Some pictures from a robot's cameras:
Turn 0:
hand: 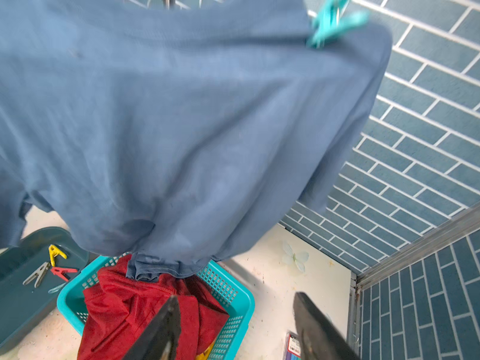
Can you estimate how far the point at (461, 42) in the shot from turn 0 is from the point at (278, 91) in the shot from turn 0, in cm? 46.9 centimetres
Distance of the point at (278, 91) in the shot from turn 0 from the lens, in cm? 16.1 centimetres
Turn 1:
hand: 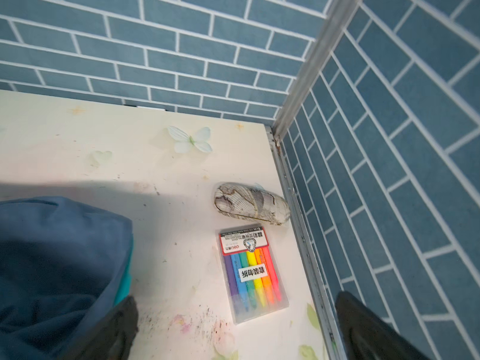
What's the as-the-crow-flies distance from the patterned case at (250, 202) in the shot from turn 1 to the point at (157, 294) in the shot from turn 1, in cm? 21.4 centimetres
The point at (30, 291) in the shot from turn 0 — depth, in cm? 44.9 centimetres
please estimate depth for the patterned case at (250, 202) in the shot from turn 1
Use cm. 39.9 centimetres
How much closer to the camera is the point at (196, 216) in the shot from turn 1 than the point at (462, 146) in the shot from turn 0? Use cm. 7.2 centimetres
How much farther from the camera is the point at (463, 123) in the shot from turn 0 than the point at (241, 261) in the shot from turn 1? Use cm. 8.7 centimetres
